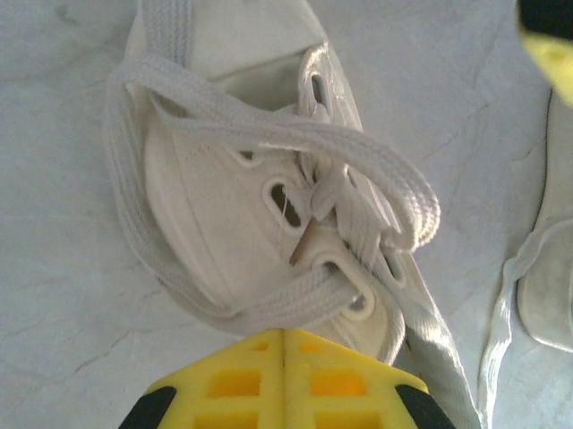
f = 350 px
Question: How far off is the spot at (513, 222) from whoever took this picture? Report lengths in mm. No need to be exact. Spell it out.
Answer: Two hundred fifty-five millimetres.

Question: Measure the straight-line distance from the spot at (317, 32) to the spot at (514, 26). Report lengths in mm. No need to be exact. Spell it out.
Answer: Two hundred millimetres.

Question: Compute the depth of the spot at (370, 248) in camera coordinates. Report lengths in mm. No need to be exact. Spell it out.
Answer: One hundred three millimetres.

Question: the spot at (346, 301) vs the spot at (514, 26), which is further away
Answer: The spot at (514, 26).

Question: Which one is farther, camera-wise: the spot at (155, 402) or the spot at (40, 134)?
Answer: The spot at (40, 134).

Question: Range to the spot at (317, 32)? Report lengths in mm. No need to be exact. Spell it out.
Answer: One hundred forty-one millimetres.

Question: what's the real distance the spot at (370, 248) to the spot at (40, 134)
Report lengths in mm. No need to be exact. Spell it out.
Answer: One hundred forty-two millimetres.

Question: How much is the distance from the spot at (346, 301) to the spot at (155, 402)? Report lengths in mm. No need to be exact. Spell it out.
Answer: Sixty-three millimetres.

